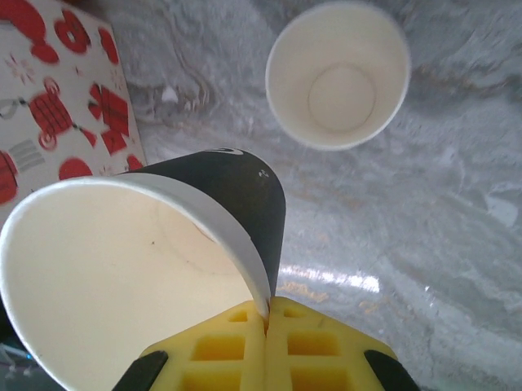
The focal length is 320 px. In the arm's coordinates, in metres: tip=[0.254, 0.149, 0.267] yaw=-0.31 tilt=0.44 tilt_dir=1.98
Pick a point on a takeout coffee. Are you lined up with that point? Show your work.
Takeout coffee: at (236, 195)
Going straight down, the gripper lands at: (335, 201)
Error right in the image: about -0.011 m
Error up in the image: about 0.034 m
Image right, in the arm's axes = (cos(yaw), sin(yaw)) = (cos(-0.31), sin(-0.31)) = (0.952, -0.305)
Image up, in the arm's axes = (-sin(yaw), cos(yaw)) = (0.305, 0.952)
Move = error right * image right + error up * image up = -0.011 * (0.952, -0.305) + 0.034 * (0.305, 0.952) = (0.000, 0.036) m
Goal = tip + move = (0.254, 0.149) + (0.000, 0.036) = (0.254, 0.185) m
Length of the move = sqrt(0.000^2 + 0.036^2) = 0.036 m
Lined up (within 0.02 m)? 0.036 >= 0.02, so no
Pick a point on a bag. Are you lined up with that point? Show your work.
Bag: at (49, 90)
Going straight down, the gripper lands at: (335, 201)
Error right in the image: about -0.231 m
Error up in the image: about 0.110 m
Image right, in the arm's axes = (cos(yaw), sin(yaw)) = (cos(-0.31), sin(-0.31)) = (0.952, -0.305)
Image up, in the arm's axes = (-sin(yaw), cos(yaw)) = (0.305, 0.952)
Move = error right * image right + error up * image up = -0.231 * (0.952, -0.305) + 0.110 * (0.305, 0.952) = (-0.186, 0.175) m
Goal = tip + move = (0.254, 0.149) + (-0.186, 0.175) = (0.068, 0.324) m
Length of the move = sqrt((-0.186)^2 + 0.175^2) = 0.255 m
Lined up (within 0.02 m)? 0.255 >= 0.02, so no
